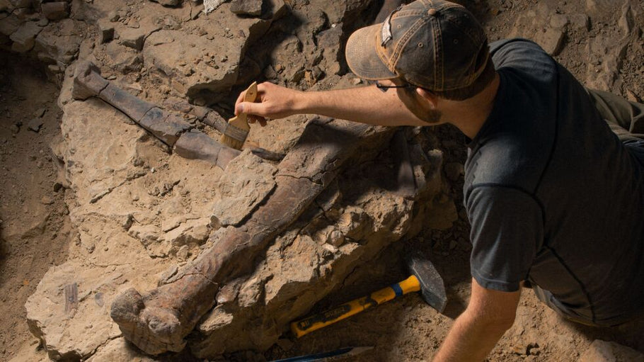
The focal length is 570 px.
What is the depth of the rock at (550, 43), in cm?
384.6
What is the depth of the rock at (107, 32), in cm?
378.3
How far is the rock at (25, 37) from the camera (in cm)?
385.4
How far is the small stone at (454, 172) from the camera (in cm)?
352.1
